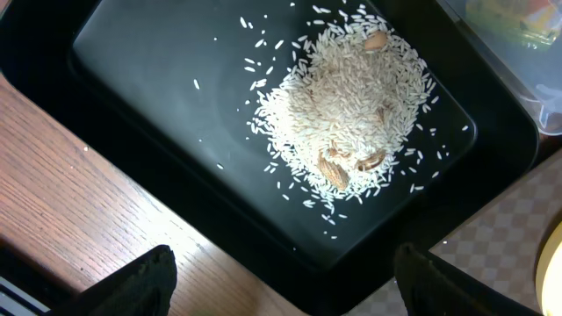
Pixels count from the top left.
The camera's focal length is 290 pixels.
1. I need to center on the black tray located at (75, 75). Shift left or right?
Left
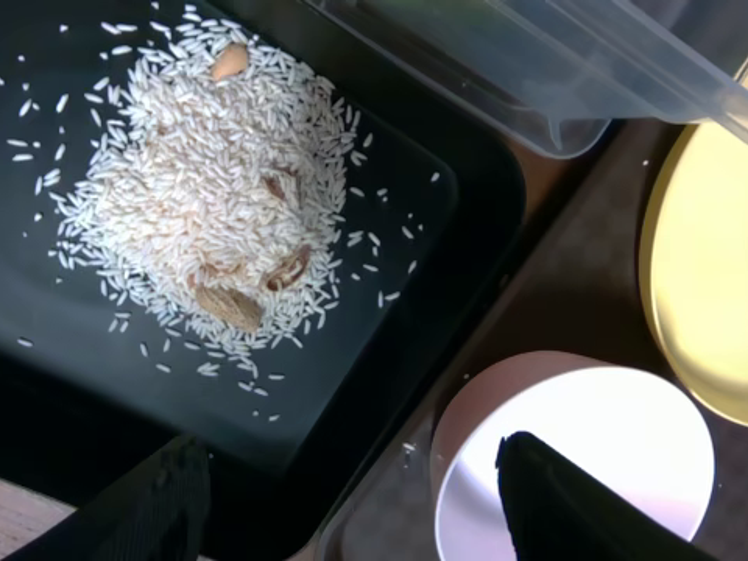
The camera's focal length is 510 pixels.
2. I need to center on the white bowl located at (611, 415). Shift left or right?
Right
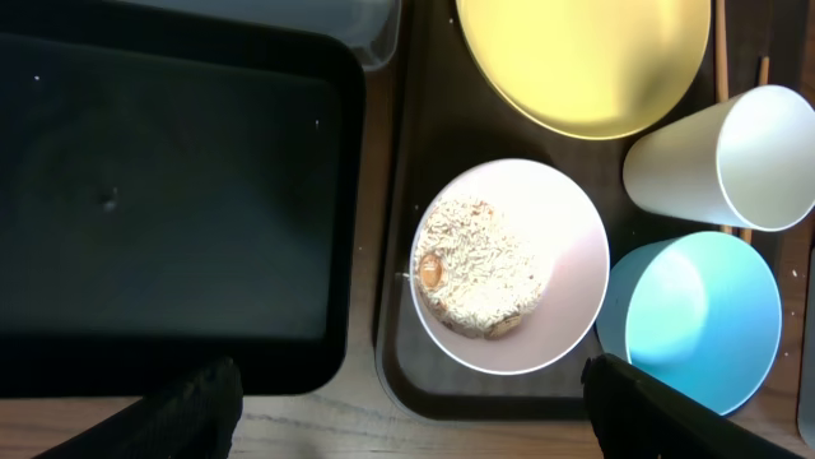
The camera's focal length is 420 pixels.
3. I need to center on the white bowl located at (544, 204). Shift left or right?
Right
